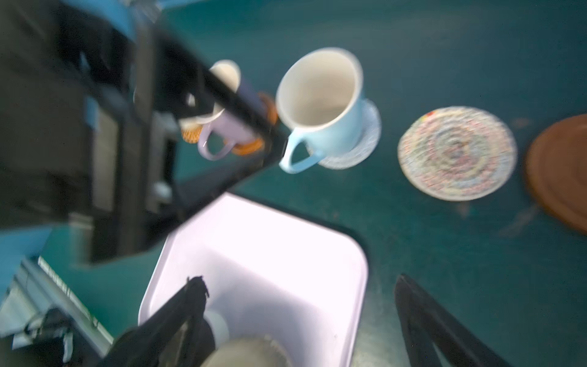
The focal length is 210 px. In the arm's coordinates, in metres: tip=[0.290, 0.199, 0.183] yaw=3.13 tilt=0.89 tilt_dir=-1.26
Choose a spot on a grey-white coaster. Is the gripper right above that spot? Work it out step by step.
Grey-white coaster: at (365, 140)
Spot straight below the gripper: (345, 266)
Error right in the picture ≈ 0.041 m
Error up in the picture ≈ 0.145 m
Picture right, in the arm's axes = (cos(yaw), sin(yaw)) = (cos(3.13), sin(3.13)) = (-1.000, 0.012)
Picture up, in the arm's axes = (-sin(yaw), cos(yaw)) = (-0.012, -1.000)
Move = error right * picture right + error up * picture up = 0.041 * (-1.000, 0.012) + 0.145 * (-0.012, -1.000) = (-0.043, -0.145) m
Target = tip + move = (0.290, 0.199) + (-0.043, -0.145) = (0.247, 0.054) m
Distance to move = sqrt((-0.043)^2 + (-0.145)^2) = 0.151 m
Lined up (within 0.02 m)? 0.151 >= 0.02, so no
